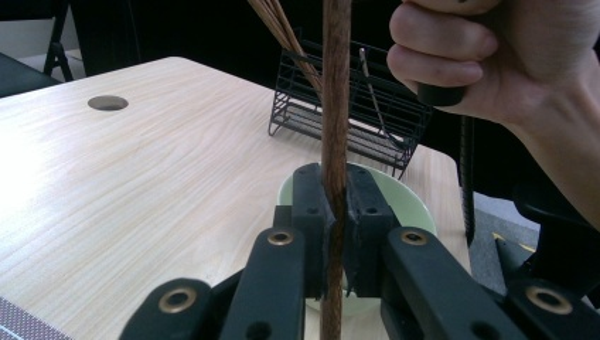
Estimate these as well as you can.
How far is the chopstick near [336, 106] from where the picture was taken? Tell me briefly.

Looks like 85 mm.

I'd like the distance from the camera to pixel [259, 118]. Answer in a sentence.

That's 504 mm.

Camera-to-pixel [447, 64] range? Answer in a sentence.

That's 147 mm.

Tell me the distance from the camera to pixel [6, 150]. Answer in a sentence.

It's roughly 316 mm from the lens.

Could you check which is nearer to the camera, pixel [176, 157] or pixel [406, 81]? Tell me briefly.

Going with pixel [406, 81].

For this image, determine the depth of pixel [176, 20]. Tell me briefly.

1306 mm, roughly.

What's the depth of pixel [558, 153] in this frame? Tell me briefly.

196 mm from the camera.

